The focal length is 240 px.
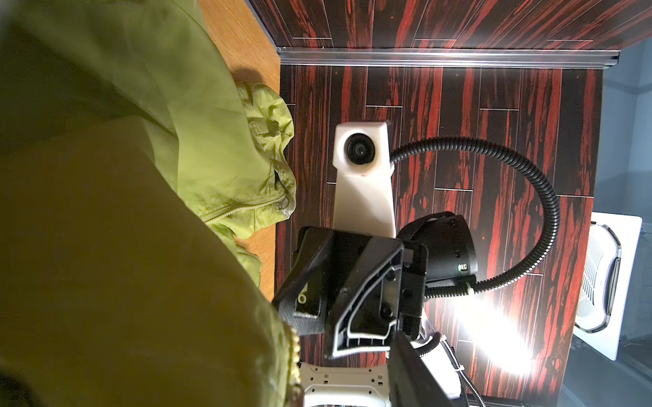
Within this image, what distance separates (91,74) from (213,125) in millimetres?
125

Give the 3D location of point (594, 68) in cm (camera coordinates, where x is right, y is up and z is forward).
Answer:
(75.1, 35.6, 64.0)

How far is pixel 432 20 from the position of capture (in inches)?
22.10

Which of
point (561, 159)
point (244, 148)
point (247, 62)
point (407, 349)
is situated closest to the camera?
point (407, 349)

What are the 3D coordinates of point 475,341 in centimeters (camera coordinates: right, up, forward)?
(48.7, -42.1, 74.2)

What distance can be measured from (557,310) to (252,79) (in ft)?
3.447

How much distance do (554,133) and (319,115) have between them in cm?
68.8

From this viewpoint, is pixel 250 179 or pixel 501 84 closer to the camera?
pixel 250 179

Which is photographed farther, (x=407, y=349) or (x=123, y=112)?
(x=123, y=112)

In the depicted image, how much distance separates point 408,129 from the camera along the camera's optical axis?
72.6cm

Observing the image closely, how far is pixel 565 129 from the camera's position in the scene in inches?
25.94

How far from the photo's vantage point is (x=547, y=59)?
0.645 metres

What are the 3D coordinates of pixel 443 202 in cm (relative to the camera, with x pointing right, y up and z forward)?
(36.2, 0.3, 71.9)

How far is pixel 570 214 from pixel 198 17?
95.8 centimetres

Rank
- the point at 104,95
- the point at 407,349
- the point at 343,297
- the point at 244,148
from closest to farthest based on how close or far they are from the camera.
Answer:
the point at 407,349
the point at 343,297
the point at 104,95
the point at 244,148

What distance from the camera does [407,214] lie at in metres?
0.737

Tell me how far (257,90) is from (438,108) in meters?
0.524

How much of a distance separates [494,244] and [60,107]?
89.3 centimetres

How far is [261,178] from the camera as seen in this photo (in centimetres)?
42.2

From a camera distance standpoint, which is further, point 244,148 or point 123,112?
point 244,148

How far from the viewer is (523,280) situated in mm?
697

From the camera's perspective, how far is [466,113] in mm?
699

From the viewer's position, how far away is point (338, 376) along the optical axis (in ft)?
1.541
